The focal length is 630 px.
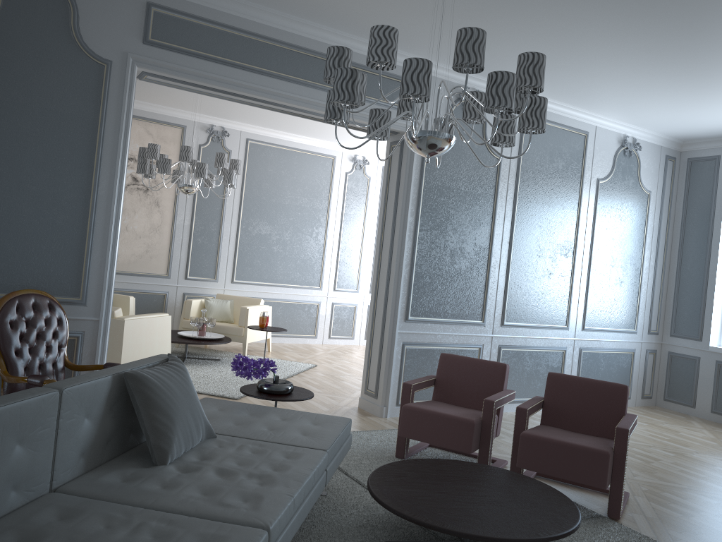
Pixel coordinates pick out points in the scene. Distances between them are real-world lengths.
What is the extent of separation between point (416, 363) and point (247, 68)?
99.0 inches

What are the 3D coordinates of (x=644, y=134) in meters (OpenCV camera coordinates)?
(2.81, -1.24, 6.18)

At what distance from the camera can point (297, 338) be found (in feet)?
27.6

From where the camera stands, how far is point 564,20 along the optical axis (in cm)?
380

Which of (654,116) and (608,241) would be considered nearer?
(654,116)

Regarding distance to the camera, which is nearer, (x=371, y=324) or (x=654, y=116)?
(x=371, y=324)

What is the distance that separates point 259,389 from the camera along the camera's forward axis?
3.42 m

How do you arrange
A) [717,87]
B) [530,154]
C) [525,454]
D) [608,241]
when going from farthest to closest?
[608,241], [530,154], [717,87], [525,454]

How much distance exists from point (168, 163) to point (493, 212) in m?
2.96

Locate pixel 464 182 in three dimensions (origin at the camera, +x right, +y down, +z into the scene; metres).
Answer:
(0.84, -0.63, 5.07)

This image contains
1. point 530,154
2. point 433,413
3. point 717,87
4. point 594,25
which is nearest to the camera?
point 433,413

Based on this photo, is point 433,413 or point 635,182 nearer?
point 433,413

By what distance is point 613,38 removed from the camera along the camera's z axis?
13.1 ft

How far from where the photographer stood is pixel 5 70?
340 centimetres

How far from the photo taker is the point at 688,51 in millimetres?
4065

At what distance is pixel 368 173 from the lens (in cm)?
884

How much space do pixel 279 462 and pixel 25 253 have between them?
2.09 metres

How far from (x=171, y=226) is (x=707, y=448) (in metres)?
5.91

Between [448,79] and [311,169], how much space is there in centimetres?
372

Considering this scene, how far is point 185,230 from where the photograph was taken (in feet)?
24.8

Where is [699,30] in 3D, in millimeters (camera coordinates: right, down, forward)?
(2027, -1371, 3740)

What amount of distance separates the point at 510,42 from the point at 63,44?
110 inches

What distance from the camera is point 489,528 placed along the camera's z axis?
7.47 feet
